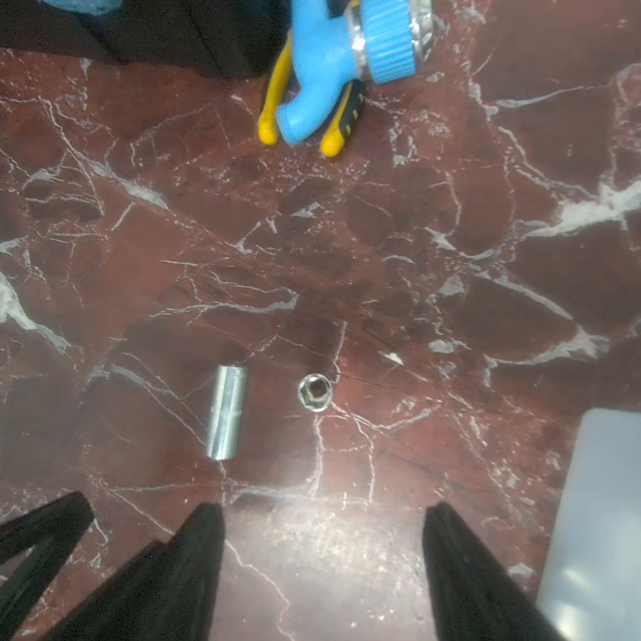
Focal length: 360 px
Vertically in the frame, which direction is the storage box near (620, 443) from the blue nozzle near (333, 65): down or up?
Down
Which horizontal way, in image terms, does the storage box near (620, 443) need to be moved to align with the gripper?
Left
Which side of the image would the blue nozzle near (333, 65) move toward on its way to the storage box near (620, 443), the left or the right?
Right
